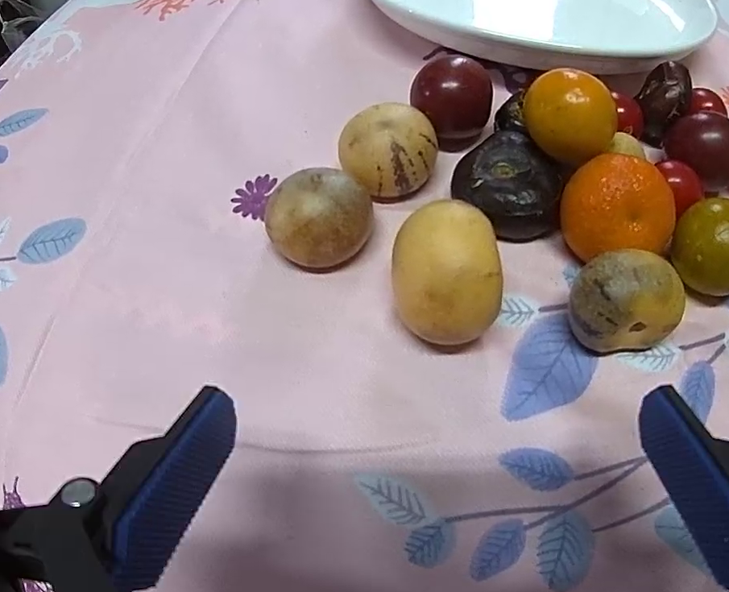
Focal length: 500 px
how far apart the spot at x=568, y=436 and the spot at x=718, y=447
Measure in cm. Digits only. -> 7.6
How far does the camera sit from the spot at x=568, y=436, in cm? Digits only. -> 14.7
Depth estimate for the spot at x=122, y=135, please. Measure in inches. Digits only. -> 9.8
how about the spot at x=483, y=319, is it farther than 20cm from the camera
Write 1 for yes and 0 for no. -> 0
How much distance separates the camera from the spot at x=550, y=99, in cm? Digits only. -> 16.6
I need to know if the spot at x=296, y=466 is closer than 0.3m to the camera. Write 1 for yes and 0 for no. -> 1
